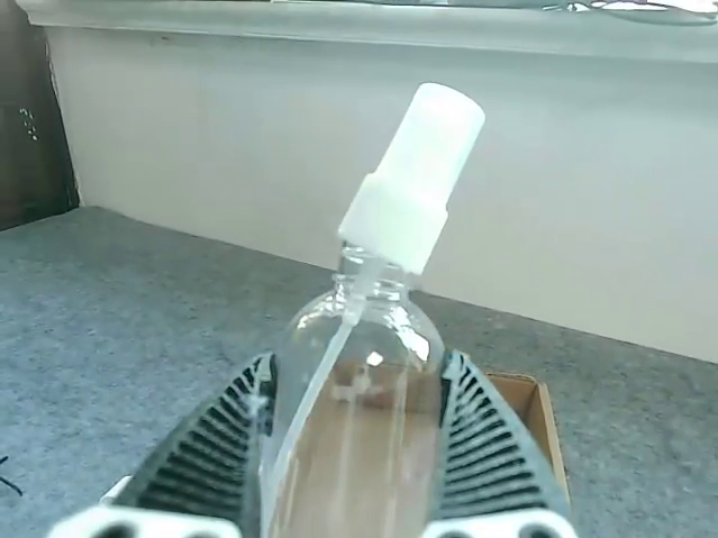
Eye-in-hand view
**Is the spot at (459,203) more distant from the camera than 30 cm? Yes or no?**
yes

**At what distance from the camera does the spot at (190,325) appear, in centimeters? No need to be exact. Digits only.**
47

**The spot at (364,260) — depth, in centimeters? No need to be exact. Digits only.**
11

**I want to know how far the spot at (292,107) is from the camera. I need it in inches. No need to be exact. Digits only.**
21

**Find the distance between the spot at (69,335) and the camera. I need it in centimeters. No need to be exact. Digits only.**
45

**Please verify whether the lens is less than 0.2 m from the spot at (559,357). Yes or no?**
no

